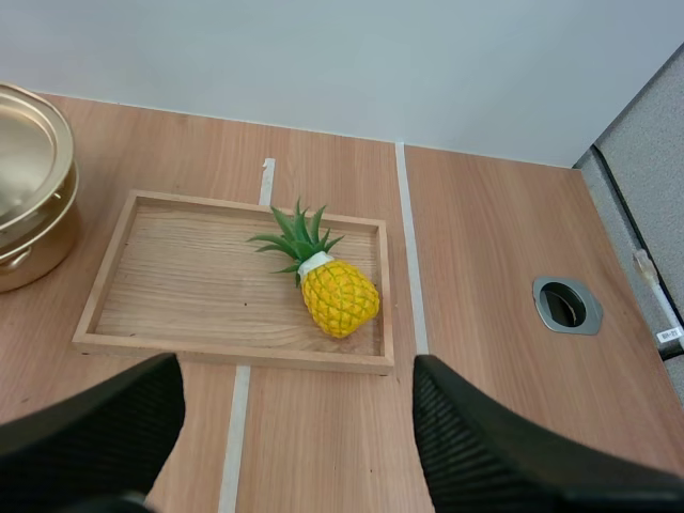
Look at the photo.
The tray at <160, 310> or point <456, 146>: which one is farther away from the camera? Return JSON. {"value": "point <456, 146>"}
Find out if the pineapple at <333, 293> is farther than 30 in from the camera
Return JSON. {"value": false}
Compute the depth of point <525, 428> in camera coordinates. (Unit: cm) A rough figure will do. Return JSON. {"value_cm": 7}
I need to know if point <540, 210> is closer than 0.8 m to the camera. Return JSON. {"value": true}
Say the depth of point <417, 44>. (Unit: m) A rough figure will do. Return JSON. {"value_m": 0.43}
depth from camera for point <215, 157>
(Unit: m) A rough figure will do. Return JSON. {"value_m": 0.48}
